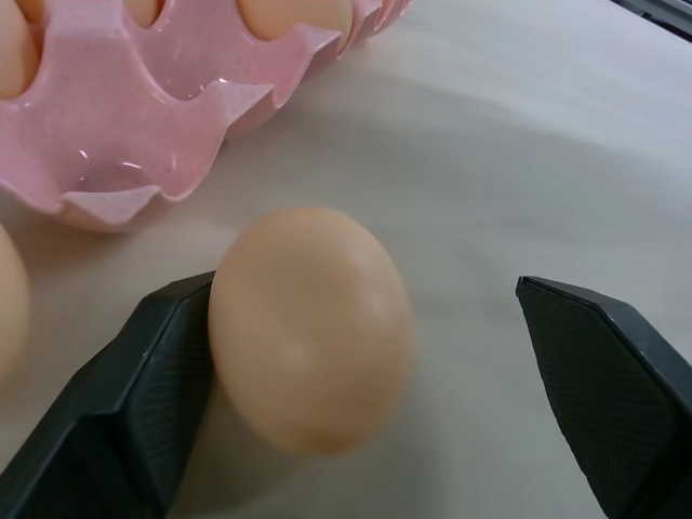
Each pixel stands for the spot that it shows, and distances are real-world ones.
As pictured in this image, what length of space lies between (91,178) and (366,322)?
7.7cm

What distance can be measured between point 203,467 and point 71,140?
0.080m

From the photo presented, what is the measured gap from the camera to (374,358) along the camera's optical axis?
71mm

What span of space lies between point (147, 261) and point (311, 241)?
0.152 feet

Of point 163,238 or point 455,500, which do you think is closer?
point 455,500

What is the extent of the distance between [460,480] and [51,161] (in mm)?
113

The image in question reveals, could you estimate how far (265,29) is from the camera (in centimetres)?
13.9

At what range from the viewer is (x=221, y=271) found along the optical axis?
78mm

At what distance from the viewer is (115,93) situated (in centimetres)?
10.4

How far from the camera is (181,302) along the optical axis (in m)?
0.073

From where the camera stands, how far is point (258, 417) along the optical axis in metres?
0.068

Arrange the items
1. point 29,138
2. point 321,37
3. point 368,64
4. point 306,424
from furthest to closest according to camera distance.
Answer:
1. point 368,64
2. point 321,37
3. point 29,138
4. point 306,424

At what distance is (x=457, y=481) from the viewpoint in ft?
0.278

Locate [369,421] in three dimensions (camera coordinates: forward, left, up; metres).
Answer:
(0.071, -0.004, -0.027)

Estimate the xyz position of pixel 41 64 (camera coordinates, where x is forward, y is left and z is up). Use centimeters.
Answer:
(9.4, 6.8, 4.4)

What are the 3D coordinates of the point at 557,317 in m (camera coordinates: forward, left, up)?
(0.085, -0.043, -0.011)

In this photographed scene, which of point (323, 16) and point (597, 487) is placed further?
point (323, 16)

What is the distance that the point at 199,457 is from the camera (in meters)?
0.079

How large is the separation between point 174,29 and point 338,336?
0.356 feet

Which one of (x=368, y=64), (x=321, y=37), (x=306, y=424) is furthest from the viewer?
(x=368, y=64)

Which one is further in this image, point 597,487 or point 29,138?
point 29,138

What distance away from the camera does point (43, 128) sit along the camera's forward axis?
0.095 m
